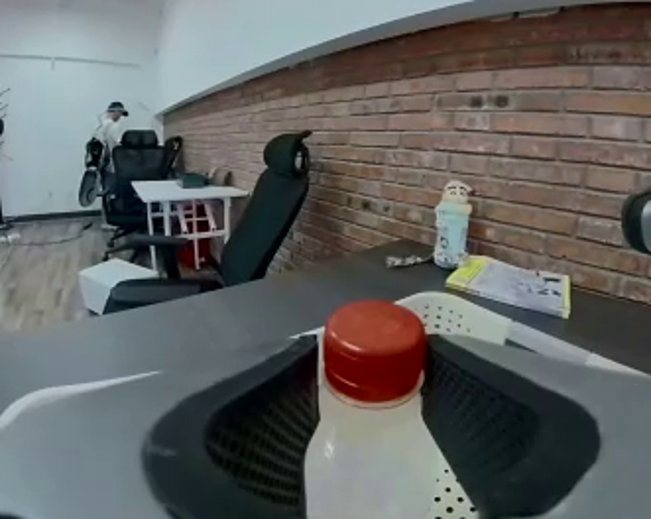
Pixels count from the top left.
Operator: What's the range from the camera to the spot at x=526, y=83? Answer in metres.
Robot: 0.550 metres, roughly.
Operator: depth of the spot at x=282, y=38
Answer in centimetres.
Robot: The camera is 106.1 centimetres from the spot at x=282, y=38.
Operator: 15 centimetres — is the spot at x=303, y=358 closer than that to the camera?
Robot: yes
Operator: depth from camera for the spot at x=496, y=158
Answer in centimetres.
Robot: Looks like 66.9 centimetres.
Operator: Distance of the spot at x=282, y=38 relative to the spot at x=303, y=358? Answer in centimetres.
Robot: I get 138.7 centimetres.
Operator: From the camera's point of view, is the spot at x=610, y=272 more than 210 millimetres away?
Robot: yes
